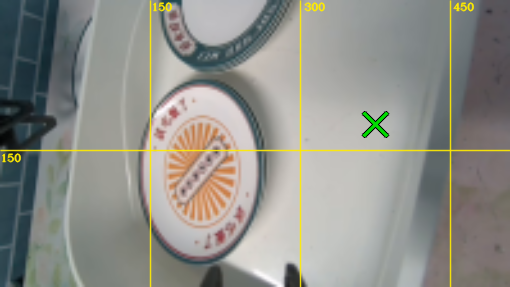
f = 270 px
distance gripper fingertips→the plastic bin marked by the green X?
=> ~16.4 centimetres
